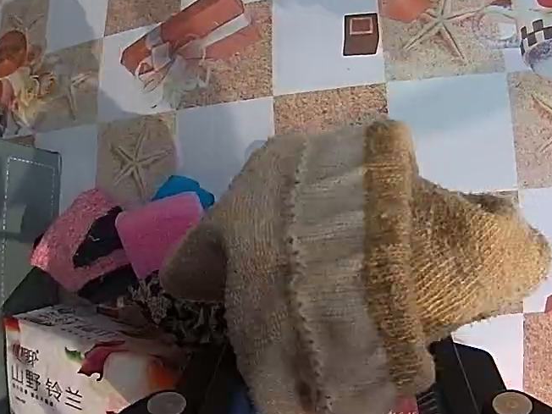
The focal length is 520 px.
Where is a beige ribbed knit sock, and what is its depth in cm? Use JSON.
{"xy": [361, 271], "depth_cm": 8.3}
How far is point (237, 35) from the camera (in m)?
0.308
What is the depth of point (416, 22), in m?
0.280
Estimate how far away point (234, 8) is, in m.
0.311
